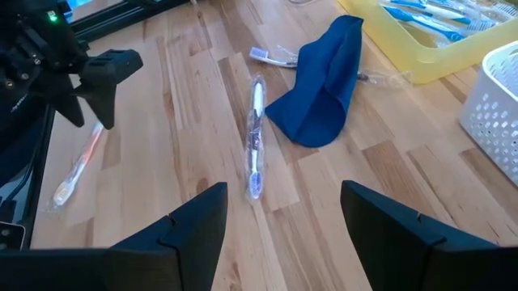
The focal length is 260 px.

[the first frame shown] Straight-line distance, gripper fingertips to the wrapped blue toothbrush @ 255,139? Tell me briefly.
Around 237 mm, I'd say.
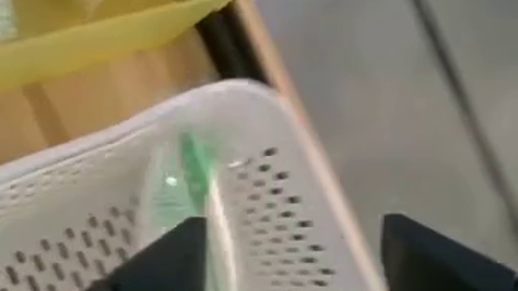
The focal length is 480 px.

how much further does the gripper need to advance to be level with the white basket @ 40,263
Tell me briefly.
82 mm along the approach axis.
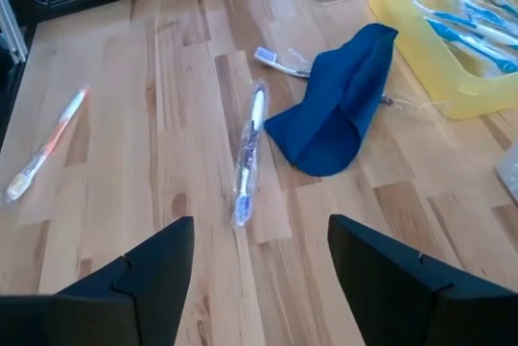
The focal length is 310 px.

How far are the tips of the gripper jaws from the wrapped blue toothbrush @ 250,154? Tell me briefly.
Around 240 mm to the wrapped blue toothbrush @ 250,154.
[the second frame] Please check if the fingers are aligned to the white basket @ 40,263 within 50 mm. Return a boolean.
false
